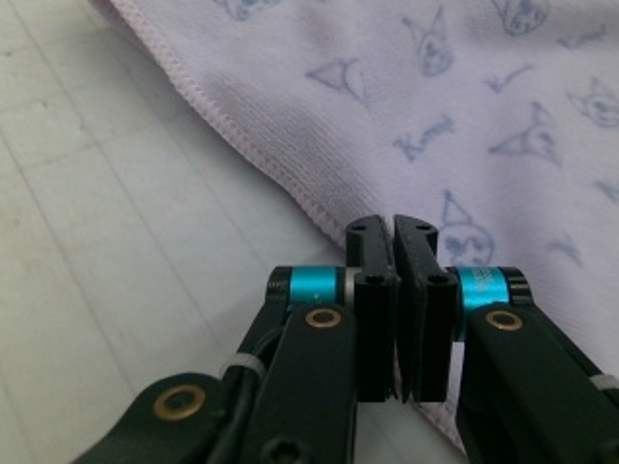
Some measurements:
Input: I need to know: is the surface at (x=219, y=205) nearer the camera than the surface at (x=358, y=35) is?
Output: yep
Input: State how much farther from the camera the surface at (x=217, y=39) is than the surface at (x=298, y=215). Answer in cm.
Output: 2.4 cm
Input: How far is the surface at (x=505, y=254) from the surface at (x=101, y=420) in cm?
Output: 10.7 cm
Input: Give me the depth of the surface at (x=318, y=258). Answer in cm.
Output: 10.5 cm
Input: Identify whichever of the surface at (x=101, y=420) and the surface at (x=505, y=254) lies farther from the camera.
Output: the surface at (x=505, y=254)
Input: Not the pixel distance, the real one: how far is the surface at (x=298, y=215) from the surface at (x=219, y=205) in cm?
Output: 2.6 cm
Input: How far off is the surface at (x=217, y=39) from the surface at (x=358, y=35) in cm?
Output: 5.2 cm
